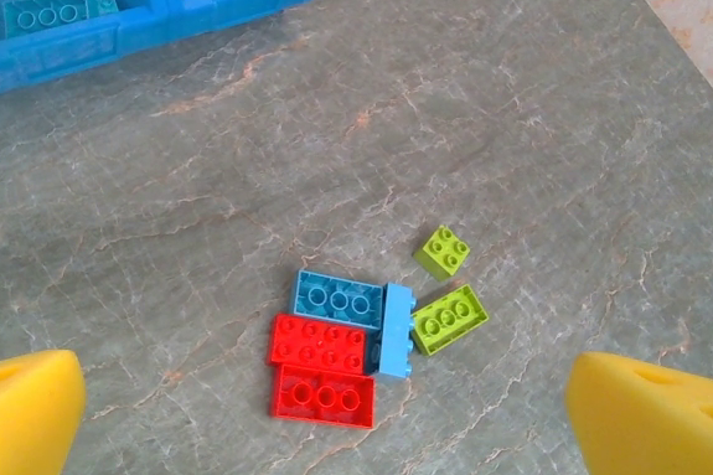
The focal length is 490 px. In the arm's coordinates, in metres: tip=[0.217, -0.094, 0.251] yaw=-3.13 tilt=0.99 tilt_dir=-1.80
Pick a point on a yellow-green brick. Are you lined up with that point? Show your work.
Yellow-green brick: at (443, 253)
Where the gripper would land, going straight down: (196, 432)
Gap right in the image ≈ 0.178 m
Gap up in the image ≈ 0.130 m
Image right, in the arm's axes = (cos(yaw), sin(yaw)) = (cos(-3.13), sin(-3.13)) = (-1.000, -0.012)
Image up, in the arm's axes = (-sin(yaw), cos(yaw)) = (0.012, -1.000)
Move = gap right · image right + gap up · image up = 0.178 · (-1.000, -0.012) + 0.130 · (0.012, -1.000) = (-0.176, -0.132) m
Goal = tip + move = (0.217, -0.094) + (-0.176, -0.132) = (0.041, -0.226) m
Distance to move = √((-0.176)² + (-0.132)²) = 0.220 m
Lined up (within 0.02 m)? 0.220 ≥ 0.02, so no
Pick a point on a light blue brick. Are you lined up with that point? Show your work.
Light blue brick: at (27, 15)
Where the gripper would land, going straight down: (196, 432)
Gap right in the image ≈ -0.160 m
Gap up in the image ≈ 0.281 m
Image right, in the arm's axes = (cos(yaw), sin(yaw)) = (cos(-3.13), sin(-3.13)) = (-1.000, -0.012)
Image up, in the arm's axes = (-sin(yaw), cos(yaw)) = (0.012, -1.000)
Move = gap right · image right + gap up · image up = -0.160 · (-1.000, -0.012) + 0.281 · (0.012, -1.000) = (0.163, -0.279) m
Goal = tip + move = (0.217, -0.094) + (0.163, -0.279) = (0.380, -0.373) m
Distance to move = √(0.163² + (-0.279)²) = 0.323 m
Lined up (within 0.02 m)? 0.323 ≥ 0.02, so no
